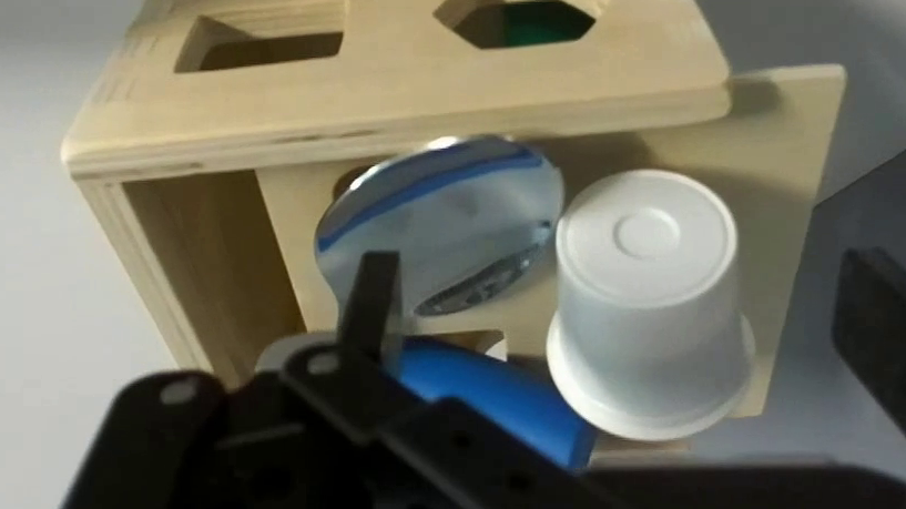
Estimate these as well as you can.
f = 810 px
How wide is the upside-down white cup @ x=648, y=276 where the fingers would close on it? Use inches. Somewhere near 1.6 inches.
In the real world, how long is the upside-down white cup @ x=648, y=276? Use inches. My estimate is 2.5 inches.
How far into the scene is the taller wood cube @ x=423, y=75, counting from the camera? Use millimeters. Roughly 180 millimeters.
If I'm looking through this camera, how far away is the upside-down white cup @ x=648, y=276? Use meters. 0.168 meters or so.
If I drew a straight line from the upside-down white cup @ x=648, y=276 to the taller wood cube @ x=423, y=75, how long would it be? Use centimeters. Somewhere around 6.5 centimeters.
